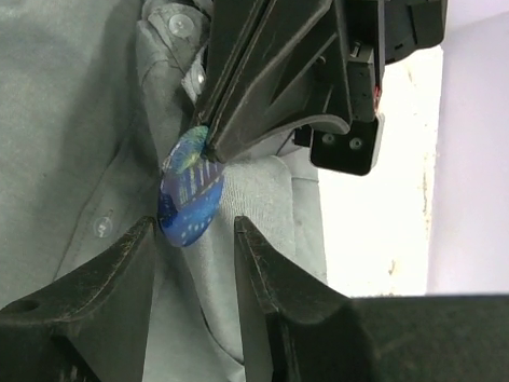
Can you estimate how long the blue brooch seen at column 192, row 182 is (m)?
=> 0.042
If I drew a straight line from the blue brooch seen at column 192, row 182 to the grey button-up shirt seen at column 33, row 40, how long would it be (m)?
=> 0.116
